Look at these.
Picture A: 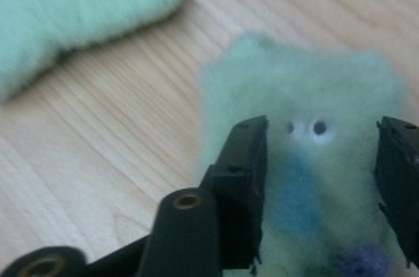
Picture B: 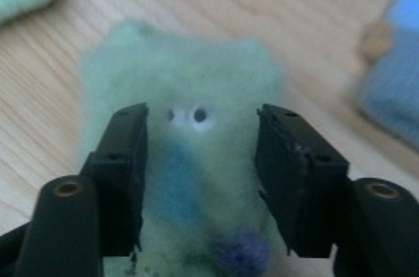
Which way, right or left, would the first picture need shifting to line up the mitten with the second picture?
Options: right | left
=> left
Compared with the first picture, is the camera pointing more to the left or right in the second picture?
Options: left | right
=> right
